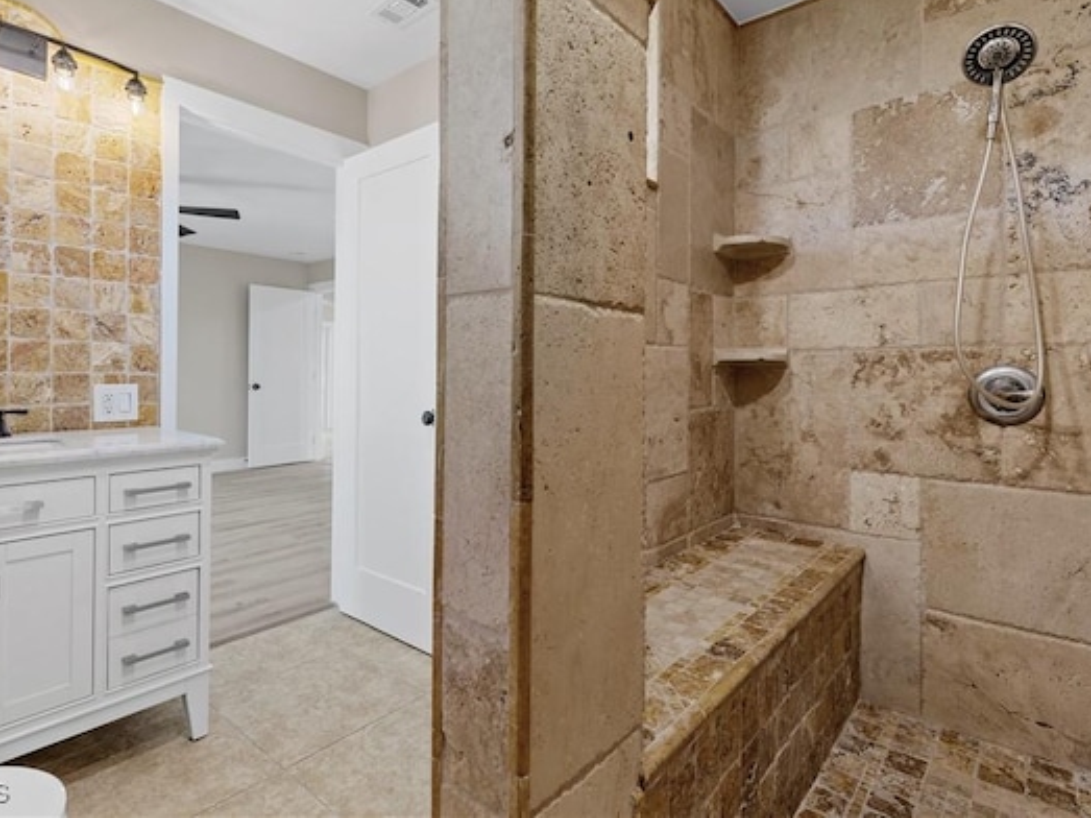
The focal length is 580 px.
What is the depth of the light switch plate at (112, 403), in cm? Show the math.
Edge pixels: (92, 403), (139, 403)
Physical size ≈ 17.1 cm
Apparent size = 139 − 92 = 47 px
Depth = focal length × physical size / apparent size = 580 × 17.1 / 47 = 211.0 cm
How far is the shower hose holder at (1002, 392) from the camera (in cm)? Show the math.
Edge pixels: (968, 395), (1046, 395)
Physical size ≈ 23.2 cm
Apparent size = 1046 − 968 = 78 px
Depth = focal length × physical size / apparent size = 580 × 23.2 / 78 = 172.5 cm
